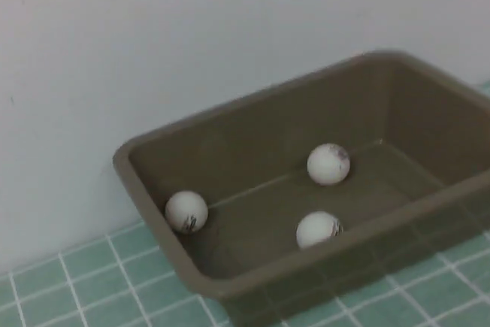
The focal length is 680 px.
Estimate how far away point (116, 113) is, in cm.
59.6
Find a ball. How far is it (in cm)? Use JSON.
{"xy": [328, 159], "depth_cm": 64.0}
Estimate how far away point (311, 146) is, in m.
0.673
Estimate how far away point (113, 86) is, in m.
0.580
